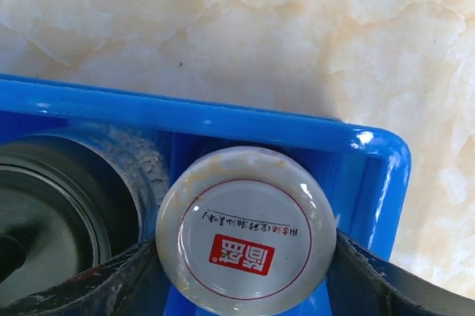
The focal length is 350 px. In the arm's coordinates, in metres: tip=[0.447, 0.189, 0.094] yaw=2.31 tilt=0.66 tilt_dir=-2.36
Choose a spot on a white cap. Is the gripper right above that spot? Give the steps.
White cap: pixel (246, 226)
Spot straight below the gripper: (248, 233)
Error right in the picture ≈ 0.000 m
Error up in the picture ≈ 0.013 m
Picture right, in the arm's axes = (cos(yaw), sin(yaw)) = (cos(2.31), sin(2.31)) = (-0.674, 0.739)
Picture up, in the arm's axes = (-sin(yaw), cos(yaw)) = (-0.739, -0.674)
Move = error right × picture right + error up × picture up = 0.000 × (-0.674, 0.739) + 0.013 × (-0.739, -0.674) = (-0.010, -0.009) m
New position = tip + move = (0.447, 0.189) + (-0.010, -0.009) = (0.437, 0.180) m
Distance to move = √((-0.010)² + (-0.009)²) = 0.013 m
Lined up (within 0.02 m)? 0.013 < 0.02, so yes
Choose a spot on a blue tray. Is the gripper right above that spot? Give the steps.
Blue tray: pixel (345, 151)
Spot straight below the gripper: (248, 233)
Error right in the picture ≈ 0.035 m
Error up in the picture ≈ 0.037 m
Picture right, in the arm's axes = (cos(yaw), sin(yaw)) = (cos(2.31), sin(2.31)) = (-0.674, 0.739)
Picture up, in the arm's axes = (-sin(yaw), cos(yaw)) = (-0.739, -0.674)
Move = error right × picture right + error up × picture up = 0.035 × (-0.674, 0.739) + 0.037 × (-0.739, -0.674) = (-0.051, 0.001) m
New position = tip + move = (0.447, 0.189) + (-0.051, 0.001) = (0.396, 0.190) m
Distance to move = √((-0.051)² + 0.001²) = 0.051 m
Lined up (within 0.02 m)? 0.051 ≥ 0.02, so no
